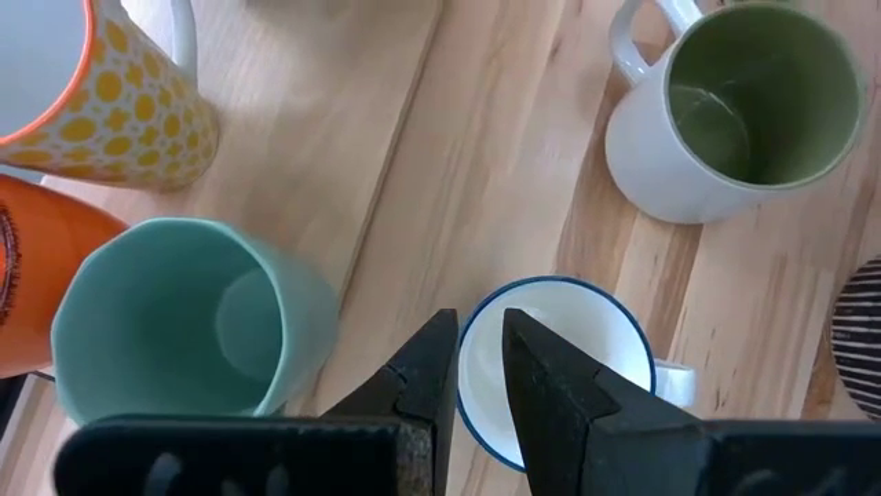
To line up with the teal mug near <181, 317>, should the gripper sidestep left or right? left
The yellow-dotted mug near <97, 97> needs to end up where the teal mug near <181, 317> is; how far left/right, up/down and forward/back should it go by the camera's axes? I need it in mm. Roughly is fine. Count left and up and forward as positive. -5, -91, 46
